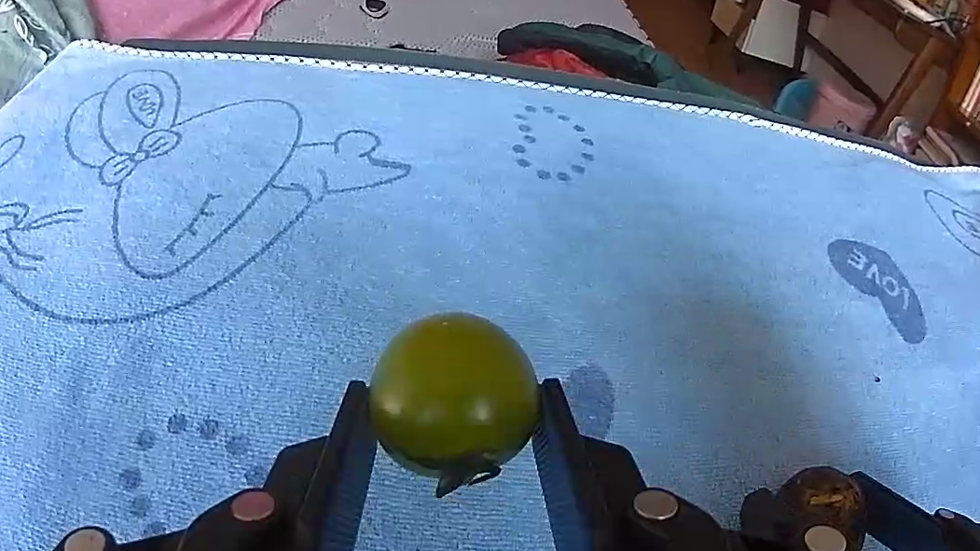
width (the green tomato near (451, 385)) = 3 cm.
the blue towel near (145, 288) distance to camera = 20 cm.
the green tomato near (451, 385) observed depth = 11 cm.
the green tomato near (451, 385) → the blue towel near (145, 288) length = 15 cm.
